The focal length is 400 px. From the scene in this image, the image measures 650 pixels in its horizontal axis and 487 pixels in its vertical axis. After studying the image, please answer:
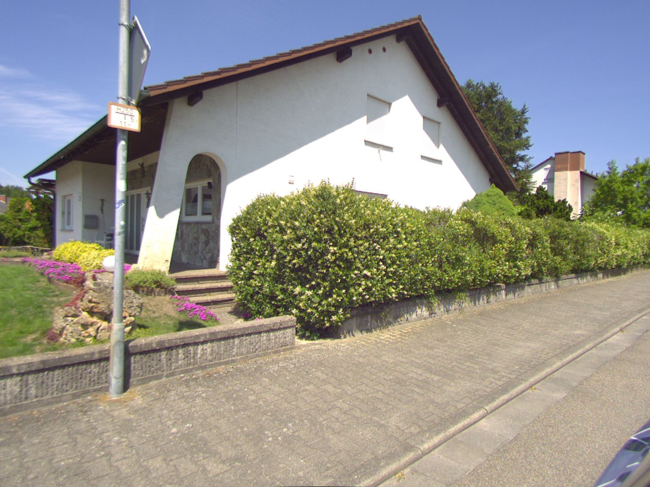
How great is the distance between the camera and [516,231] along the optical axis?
9.41 metres

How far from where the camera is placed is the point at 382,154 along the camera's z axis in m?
12.1

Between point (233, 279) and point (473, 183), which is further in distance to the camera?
point (473, 183)

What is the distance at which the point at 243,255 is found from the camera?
21.9 feet

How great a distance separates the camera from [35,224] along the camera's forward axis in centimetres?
1975

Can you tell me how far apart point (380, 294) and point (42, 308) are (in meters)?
4.93

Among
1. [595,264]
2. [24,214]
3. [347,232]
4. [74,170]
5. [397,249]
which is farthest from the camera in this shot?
[24,214]

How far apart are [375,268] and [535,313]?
4.19 m

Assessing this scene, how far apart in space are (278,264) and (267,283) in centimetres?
32

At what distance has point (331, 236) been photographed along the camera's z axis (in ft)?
17.6

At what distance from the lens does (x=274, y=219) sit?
6.25m

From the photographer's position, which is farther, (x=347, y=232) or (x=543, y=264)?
(x=543, y=264)

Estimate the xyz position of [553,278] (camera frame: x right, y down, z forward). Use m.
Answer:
(6.22, 0.93, 11.09)

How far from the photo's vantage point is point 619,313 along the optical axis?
826 centimetres

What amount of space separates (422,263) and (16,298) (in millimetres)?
6380

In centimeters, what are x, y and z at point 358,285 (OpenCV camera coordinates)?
(46, 55, 551)

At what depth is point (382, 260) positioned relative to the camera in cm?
580

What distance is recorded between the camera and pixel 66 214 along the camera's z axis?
1640 centimetres

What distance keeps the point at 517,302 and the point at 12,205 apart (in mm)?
21977

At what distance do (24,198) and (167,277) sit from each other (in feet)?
57.5

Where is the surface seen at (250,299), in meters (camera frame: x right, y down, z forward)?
(-1.21, 0.86, 6.46)

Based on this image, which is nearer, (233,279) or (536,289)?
(233,279)

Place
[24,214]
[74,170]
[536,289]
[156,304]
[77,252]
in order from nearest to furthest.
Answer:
[156,304]
[77,252]
[536,289]
[74,170]
[24,214]
